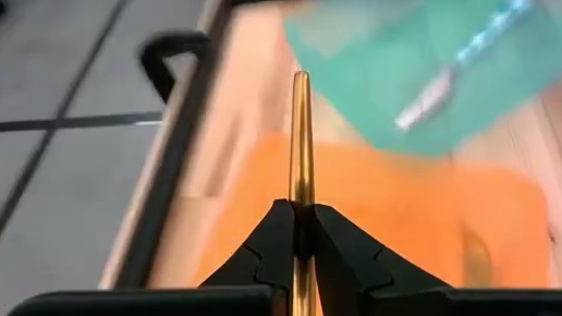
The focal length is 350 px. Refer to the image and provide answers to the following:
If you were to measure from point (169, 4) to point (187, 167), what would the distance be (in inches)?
86.11

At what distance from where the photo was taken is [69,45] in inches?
86.75

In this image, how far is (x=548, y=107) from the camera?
0.994ft

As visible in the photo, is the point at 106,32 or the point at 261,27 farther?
the point at 106,32

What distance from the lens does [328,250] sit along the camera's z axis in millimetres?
79

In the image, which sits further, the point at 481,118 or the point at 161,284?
the point at 481,118

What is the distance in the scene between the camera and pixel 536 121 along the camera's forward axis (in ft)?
0.978

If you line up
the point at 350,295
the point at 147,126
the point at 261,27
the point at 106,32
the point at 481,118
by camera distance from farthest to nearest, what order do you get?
the point at 106,32 > the point at 147,126 > the point at 261,27 > the point at 481,118 > the point at 350,295

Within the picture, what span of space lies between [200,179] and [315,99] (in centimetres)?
14.1

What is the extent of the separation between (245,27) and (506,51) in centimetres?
29.7

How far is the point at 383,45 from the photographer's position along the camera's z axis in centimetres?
38.7

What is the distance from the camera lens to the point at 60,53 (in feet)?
7.105

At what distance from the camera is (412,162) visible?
0.985 feet

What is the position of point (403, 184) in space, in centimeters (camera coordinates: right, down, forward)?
(10.0, 2.2, 29.1)

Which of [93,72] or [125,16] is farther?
[125,16]

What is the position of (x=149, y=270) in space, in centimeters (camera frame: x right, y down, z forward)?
(-11.1, 9.5, 29.2)

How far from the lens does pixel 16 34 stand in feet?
7.985

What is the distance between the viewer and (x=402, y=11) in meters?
0.407

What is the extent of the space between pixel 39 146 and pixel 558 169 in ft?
6.575

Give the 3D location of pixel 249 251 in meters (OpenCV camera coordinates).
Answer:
(-0.006, 0.019, 0.073)

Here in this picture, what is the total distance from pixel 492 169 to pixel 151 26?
221.0cm

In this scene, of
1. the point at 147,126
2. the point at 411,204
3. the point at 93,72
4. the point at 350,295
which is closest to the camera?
the point at 350,295

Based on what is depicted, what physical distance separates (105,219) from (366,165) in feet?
4.348
